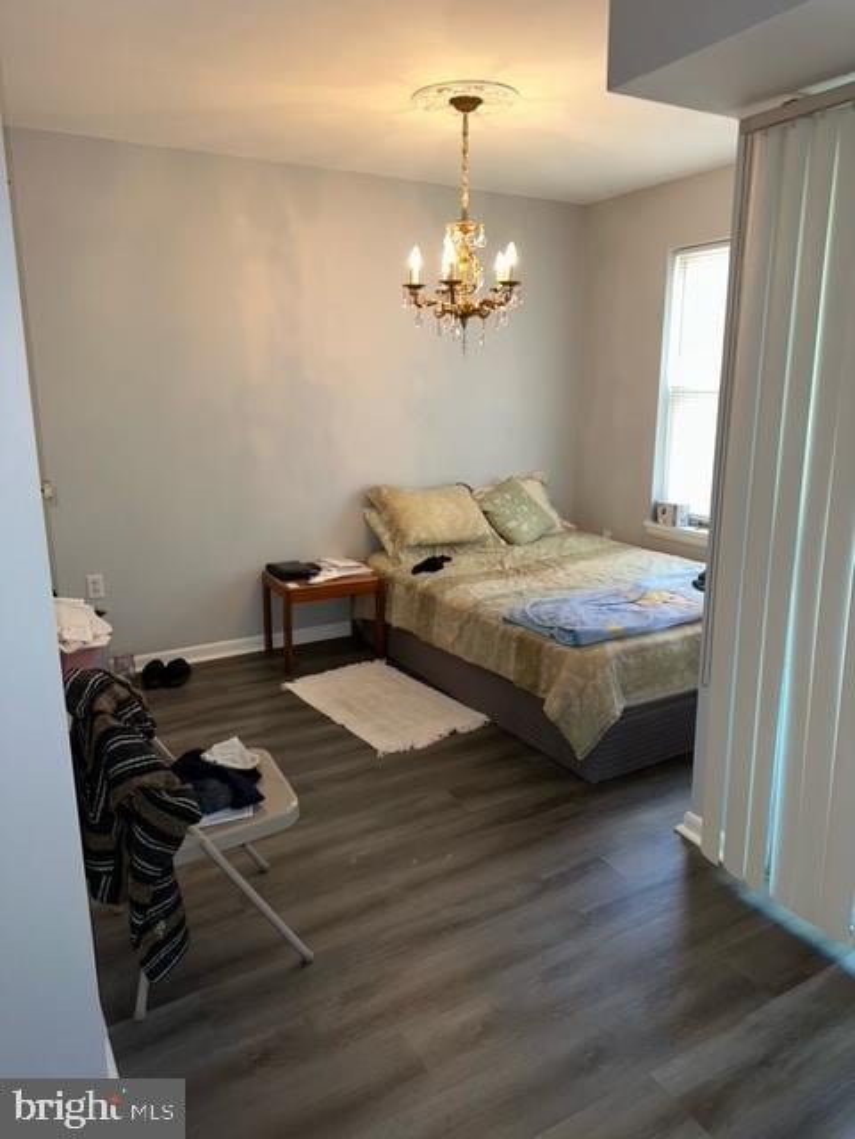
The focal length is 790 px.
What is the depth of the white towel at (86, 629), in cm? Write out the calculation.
Edges: (56, 628), (112, 628)
True size ≈ 21.4 cm
Apparent size = 112 - 56 = 56 px
Distance from the camera = focal length × true size / apparent size = 790 × 21.4 / 56 = 301.9 cm
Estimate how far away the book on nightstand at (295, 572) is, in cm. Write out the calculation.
Edges: (266, 572), (320, 568)
True size ≈ 29.4 cm
Apparent size = √((320 - 266)² + (572 - 568)²) = 54 px
Distance from the camera = focal length × true size / apparent size = 790 × 29.4 / 54 = 430.1 cm
